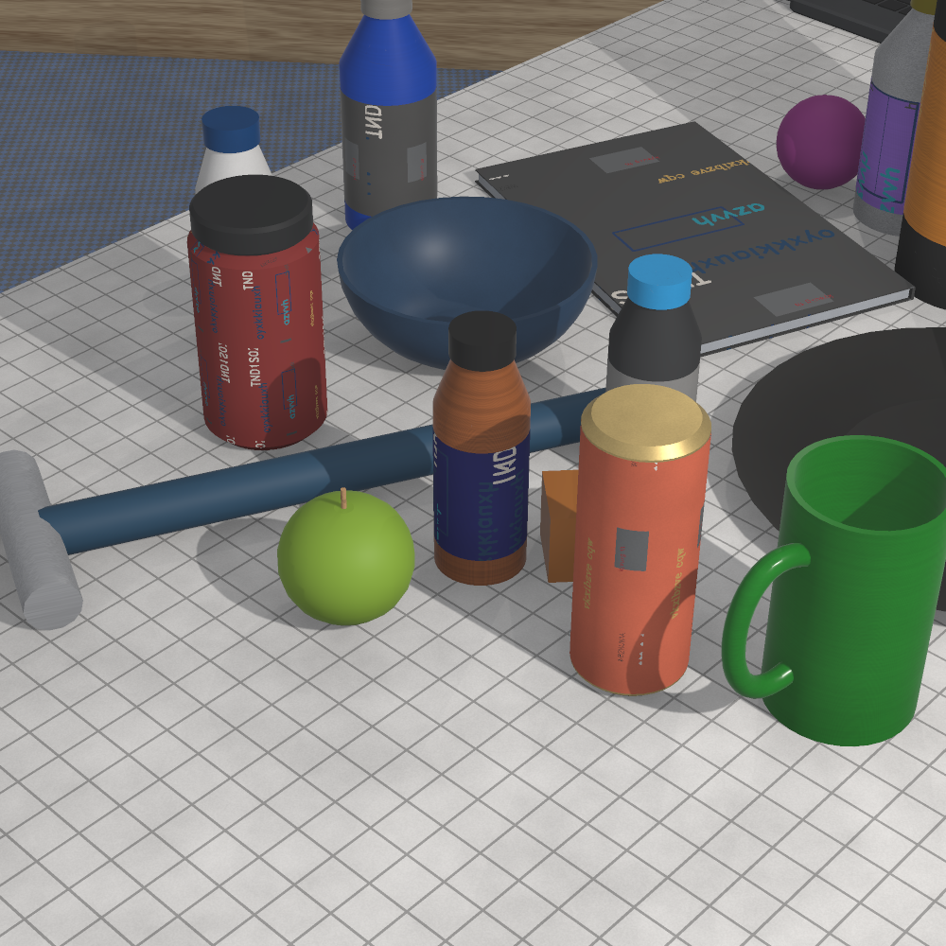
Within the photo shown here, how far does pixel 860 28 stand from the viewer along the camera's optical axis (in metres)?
1.40

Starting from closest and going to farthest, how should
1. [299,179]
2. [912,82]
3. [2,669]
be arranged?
1. [2,669]
2. [912,82]
3. [299,179]

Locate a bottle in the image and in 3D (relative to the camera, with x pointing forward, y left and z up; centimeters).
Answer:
(481, 453), at (83.1, -0.4, 0.9)

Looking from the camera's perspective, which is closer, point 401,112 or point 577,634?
point 577,634

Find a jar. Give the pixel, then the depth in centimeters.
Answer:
[258,310], 90.8 centimeters

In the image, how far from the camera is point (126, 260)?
112.3cm

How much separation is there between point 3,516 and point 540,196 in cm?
43.9

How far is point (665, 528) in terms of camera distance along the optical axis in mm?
757

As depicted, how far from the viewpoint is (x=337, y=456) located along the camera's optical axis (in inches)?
36.13

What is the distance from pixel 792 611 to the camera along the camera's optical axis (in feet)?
2.52

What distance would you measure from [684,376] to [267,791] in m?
0.28

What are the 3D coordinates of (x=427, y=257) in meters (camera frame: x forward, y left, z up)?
(1.082, 0.027, 0.125)

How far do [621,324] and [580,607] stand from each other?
6.22 inches

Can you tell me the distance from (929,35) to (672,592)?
0.47 metres

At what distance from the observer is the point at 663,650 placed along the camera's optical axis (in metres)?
0.80

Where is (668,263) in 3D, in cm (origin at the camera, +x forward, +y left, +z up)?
(88.3, -9.3, 9.9)

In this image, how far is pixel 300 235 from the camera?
901 millimetres

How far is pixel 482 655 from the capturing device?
0.84m

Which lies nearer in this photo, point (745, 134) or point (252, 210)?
point (252, 210)
